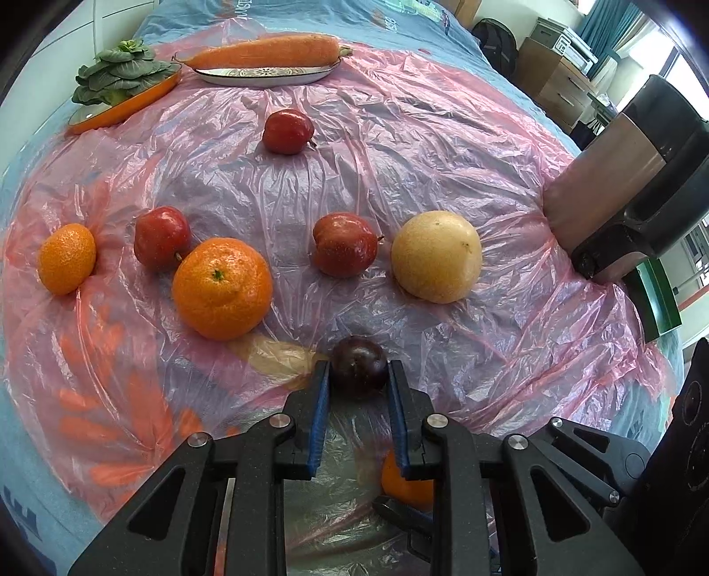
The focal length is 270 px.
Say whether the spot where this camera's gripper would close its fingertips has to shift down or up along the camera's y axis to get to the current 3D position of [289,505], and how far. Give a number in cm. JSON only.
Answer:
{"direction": "down", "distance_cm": 5.1}

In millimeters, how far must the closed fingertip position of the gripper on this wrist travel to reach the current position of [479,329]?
72

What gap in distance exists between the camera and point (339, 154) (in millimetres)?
169

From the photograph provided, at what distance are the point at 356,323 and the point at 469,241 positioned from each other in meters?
0.070

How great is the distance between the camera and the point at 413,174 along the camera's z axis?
0.573 feet

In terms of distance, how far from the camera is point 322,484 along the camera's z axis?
0.094m

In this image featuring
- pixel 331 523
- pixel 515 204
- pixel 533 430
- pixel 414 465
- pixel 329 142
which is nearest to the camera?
pixel 414 465

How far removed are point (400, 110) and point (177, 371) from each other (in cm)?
27.2

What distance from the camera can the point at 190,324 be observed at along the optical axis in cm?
10.0

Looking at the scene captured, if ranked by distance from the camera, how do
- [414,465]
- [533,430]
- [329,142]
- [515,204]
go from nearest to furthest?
[414,465], [533,430], [329,142], [515,204]

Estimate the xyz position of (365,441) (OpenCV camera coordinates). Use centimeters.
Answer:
(0.4, 6.1, 10.6)

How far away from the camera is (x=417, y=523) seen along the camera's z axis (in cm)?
7.5

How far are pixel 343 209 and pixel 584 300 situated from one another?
21.0 centimetres

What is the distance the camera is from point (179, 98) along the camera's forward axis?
0.173 meters

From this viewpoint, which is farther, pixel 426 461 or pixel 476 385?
pixel 476 385

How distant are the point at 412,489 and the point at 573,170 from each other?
31.7 centimetres

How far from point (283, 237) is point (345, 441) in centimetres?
10.2

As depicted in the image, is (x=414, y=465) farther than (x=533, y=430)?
No

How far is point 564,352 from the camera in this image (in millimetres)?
148

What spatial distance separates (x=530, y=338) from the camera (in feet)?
0.481

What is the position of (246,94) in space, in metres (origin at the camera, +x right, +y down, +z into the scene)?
(-0.104, -0.194, 0.187)

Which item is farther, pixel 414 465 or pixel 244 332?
pixel 244 332

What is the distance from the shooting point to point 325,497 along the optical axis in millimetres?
91

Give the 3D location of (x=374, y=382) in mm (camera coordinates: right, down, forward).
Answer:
(7, 33, 106)

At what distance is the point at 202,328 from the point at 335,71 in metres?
0.336

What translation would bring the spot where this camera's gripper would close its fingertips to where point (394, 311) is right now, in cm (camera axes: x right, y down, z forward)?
(1.9, -2.9, 0.6)

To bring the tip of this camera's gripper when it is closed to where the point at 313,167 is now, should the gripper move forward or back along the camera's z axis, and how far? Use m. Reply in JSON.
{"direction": "forward", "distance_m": 0.030}
